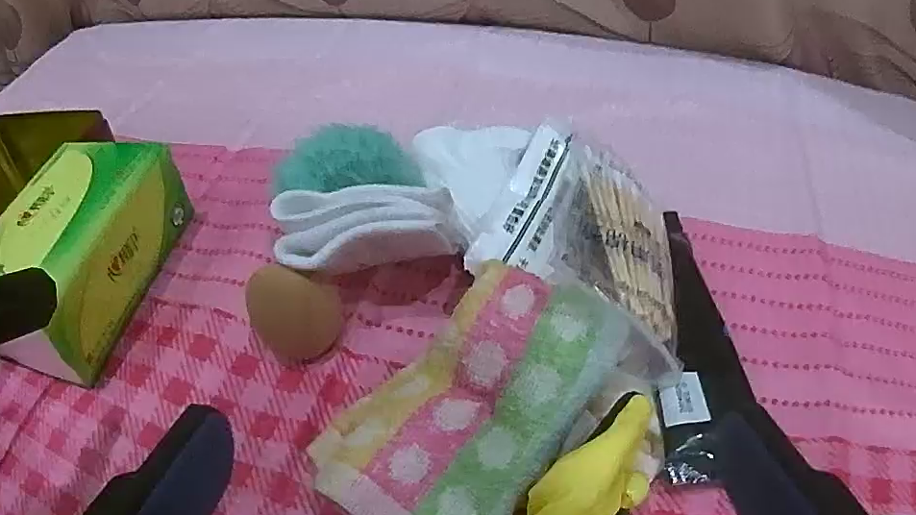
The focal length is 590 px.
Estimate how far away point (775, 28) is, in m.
0.415
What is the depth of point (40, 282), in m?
0.145
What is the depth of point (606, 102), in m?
0.412
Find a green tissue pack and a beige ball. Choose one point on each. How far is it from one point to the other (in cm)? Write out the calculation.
Green tissue pack: at (103, 214), depth ≈ 25.9 cm
Beige ball: at (295, 314), depth ≈ 25.1 cm
Gap across the image ≈ 12.0 cm
Depth gap = 25.9 - 25.1 = 0.8 cm
Straight-line distance = √(gap across the image² + depth gap²) = √(12.0² + 0.8²) = 12.0 cm
